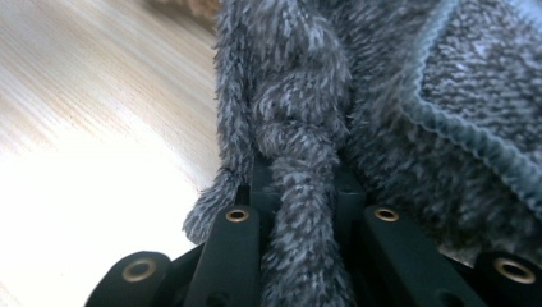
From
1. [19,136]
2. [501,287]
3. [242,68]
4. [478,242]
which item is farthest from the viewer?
[19,136]

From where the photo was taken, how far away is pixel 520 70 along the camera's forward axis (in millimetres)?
70

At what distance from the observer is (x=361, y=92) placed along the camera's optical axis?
9.0 cm

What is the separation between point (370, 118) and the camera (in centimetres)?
8.8

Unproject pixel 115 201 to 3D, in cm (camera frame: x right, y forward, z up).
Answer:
(-7.2, 12.9, -2.2)

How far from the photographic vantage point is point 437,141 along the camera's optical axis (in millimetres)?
75

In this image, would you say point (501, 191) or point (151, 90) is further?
point (151, 90)

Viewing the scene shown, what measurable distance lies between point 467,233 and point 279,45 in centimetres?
7.7

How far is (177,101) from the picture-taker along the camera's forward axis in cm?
14.3

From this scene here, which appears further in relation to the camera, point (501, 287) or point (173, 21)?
point (173, 21)

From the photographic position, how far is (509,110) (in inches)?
2.73

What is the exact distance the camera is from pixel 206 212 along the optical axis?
0.304ft

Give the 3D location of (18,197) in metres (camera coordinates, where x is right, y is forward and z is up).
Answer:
(-0.117, 0.128, -0.021)

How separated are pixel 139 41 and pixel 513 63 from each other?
161 mm

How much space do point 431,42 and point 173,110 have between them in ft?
0.376

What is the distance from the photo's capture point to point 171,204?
12.9cm

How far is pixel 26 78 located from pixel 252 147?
0.439ft

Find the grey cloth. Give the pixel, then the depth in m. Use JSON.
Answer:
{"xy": [301, 154], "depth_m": 0.084}
